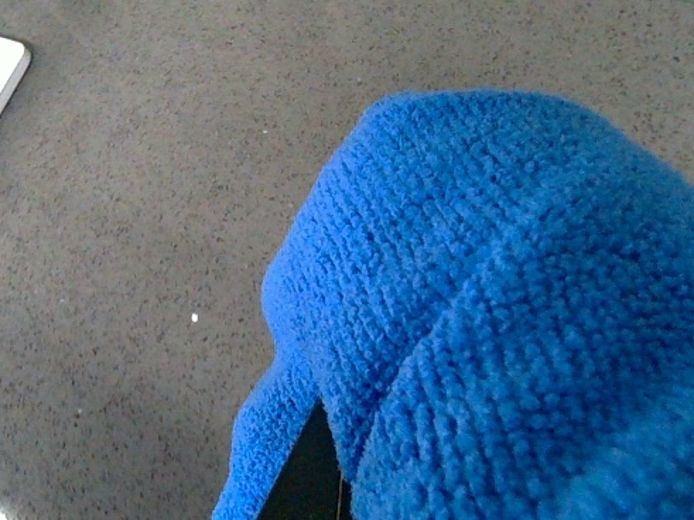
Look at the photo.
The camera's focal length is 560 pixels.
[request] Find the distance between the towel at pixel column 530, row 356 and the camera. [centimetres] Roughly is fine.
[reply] 6
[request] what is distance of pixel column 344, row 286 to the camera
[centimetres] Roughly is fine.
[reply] 7
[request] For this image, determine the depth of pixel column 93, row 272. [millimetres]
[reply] 376
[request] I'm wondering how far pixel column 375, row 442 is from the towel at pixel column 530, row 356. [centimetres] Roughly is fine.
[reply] 2
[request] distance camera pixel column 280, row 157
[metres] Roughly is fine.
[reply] 0.38
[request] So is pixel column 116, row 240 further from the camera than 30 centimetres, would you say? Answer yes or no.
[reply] Yes.
